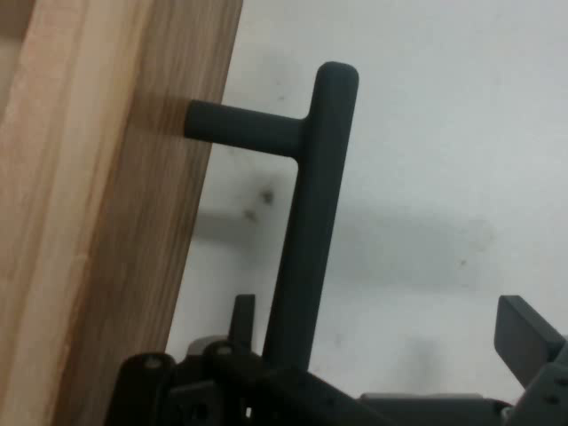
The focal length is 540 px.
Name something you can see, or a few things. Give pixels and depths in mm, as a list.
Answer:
- dark T-shaped drawer handle [306, 222]: 161 mm

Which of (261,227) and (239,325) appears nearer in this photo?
(239,325)

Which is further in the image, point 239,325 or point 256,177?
point 256,177

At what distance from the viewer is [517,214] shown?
246mm

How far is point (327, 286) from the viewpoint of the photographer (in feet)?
0.793

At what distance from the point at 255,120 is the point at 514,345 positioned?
0.103m

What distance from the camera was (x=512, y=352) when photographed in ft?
0.529

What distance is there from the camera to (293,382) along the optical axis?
0.353 feet

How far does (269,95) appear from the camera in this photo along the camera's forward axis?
257 mm

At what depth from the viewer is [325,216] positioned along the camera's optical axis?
0.529 ft

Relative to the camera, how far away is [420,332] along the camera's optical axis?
0.237 m

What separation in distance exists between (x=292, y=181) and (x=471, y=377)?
11.7 centimetres

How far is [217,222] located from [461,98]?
129mm

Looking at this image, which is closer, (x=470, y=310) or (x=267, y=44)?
(x=470, y=310)

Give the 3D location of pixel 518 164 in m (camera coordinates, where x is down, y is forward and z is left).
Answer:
(-0.022, 0.250, -0.108)

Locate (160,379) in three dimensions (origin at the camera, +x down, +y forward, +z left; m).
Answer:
(0.035, 0.114, 0.026)

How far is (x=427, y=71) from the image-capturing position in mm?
259

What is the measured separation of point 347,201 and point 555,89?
0.113m
